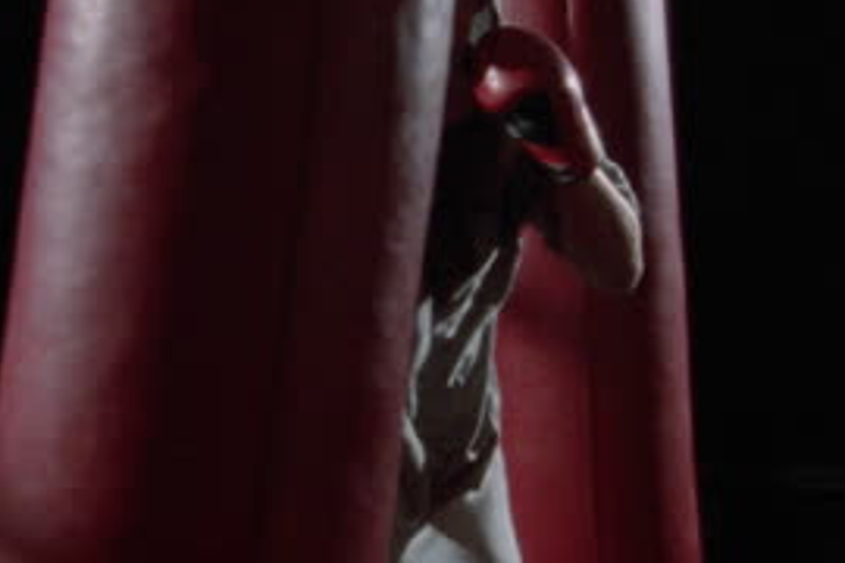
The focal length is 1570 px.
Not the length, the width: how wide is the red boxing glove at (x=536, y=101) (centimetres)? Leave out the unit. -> 13
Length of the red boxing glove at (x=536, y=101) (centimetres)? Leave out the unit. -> 26
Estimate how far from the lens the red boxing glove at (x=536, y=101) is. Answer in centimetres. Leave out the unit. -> 240
